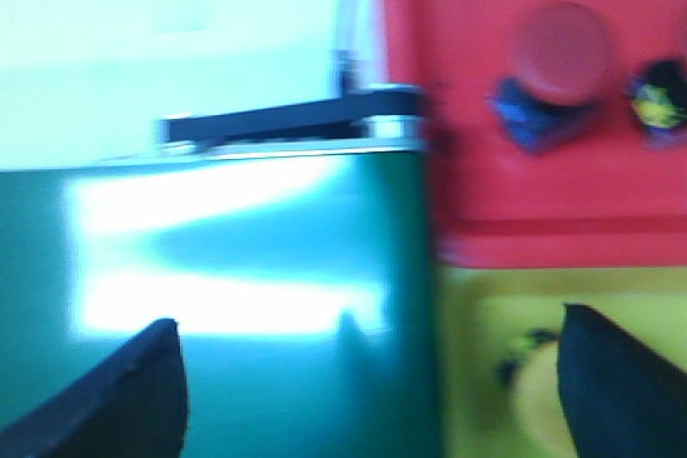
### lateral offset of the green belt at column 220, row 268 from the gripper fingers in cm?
left: 5.6 cm

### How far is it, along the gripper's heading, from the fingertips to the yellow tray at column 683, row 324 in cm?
roughly 13.3 cm

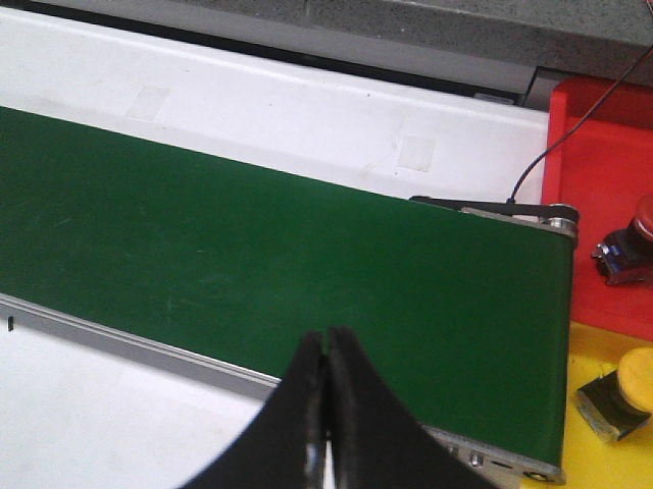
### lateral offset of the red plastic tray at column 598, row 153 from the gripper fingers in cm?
right: 24.8 cm

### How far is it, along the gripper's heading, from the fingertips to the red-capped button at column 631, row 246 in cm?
roughly 23.0 cm

